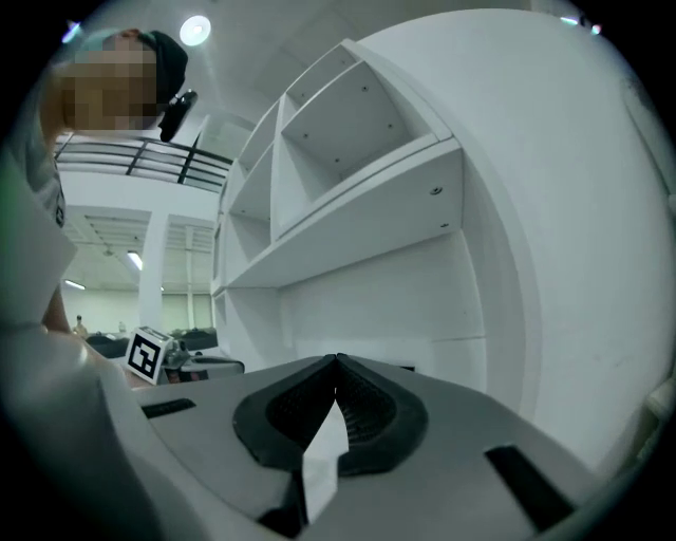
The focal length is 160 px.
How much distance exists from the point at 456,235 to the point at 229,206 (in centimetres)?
80.9

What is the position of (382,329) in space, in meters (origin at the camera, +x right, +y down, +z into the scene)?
(0.120, 0.146, 0.409)

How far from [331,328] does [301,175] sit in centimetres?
46.3

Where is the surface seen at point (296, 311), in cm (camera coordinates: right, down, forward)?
(-17.8, 15.4, 65.8)

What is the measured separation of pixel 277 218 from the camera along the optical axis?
273mm

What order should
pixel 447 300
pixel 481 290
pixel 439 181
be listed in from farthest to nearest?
pixel 447 300 → pixel 481 290 → pixel 439 181

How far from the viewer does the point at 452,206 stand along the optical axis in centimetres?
19.4

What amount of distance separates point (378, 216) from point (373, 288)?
25.7 centimetres

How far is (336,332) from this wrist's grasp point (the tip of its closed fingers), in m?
0.43

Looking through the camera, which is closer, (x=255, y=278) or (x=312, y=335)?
(x=255, y=278)

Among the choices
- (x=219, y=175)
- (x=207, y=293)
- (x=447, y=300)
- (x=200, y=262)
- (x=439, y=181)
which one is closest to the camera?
(x=439, y=181)

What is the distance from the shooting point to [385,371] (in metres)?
0.08

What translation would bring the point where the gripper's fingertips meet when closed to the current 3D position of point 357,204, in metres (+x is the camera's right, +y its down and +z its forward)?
(0.030, -0.136, 0.072)

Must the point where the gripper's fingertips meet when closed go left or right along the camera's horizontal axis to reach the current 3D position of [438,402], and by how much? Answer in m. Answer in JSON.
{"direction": "right", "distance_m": 0.048}

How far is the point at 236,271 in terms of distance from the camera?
56.1cm

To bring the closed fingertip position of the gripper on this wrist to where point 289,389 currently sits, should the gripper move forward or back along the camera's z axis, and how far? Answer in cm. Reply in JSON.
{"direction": "back", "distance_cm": 4.4}

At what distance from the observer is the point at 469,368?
26.0cm

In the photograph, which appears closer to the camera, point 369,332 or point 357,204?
point 357,204

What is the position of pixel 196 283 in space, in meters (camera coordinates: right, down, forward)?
(-4.043, 0.248, 3.688)

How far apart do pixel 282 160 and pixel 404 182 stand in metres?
0.30

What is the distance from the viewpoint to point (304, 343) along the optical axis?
24.35 inches

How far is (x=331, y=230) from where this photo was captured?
23.8 centimetres

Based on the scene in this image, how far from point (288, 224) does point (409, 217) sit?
0.615 ft

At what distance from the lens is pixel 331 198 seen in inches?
7.30

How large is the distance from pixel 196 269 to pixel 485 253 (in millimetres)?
4836

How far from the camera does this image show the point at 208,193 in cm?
166.5

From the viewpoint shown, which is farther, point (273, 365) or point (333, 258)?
point (273, 365)
